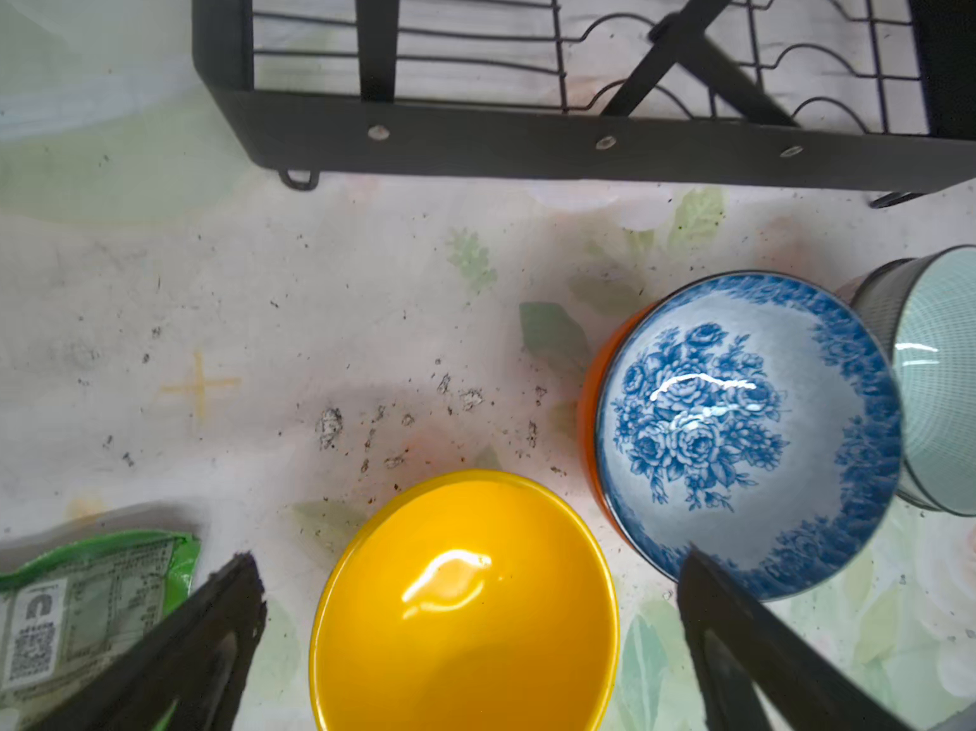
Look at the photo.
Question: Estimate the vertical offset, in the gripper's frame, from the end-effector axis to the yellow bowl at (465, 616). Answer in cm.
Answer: Down: 11 centimetres

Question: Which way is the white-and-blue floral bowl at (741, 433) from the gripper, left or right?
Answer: Right

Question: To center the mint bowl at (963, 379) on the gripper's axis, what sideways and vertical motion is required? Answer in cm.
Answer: Right: 26 centimetres; down: 3 centimetres

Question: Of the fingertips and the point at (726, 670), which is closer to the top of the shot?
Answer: The fingertips

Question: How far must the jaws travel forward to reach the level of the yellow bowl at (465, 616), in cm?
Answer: 6 centimetres

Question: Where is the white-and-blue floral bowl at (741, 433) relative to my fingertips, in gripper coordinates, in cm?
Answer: Right: 13 centimetres; down: 4 centimetres; forward: 10 centimetres

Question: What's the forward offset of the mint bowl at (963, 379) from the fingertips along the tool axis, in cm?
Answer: 13 centimetres

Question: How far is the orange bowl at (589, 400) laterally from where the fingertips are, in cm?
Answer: Right: 5 centimetres

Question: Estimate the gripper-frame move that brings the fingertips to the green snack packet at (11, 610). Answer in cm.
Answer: Left: 17 centimetres; down: 7 centimetres; forward: 4 centimetres

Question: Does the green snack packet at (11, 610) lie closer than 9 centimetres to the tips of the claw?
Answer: No

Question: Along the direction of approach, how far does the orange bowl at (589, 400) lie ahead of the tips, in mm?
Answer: 84 millimetres

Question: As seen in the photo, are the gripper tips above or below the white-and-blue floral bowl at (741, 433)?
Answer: Below

